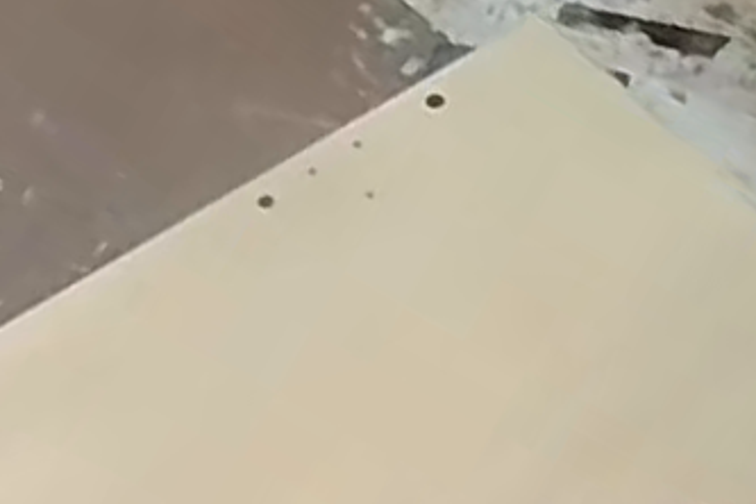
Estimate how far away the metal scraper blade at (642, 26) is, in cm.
71.7
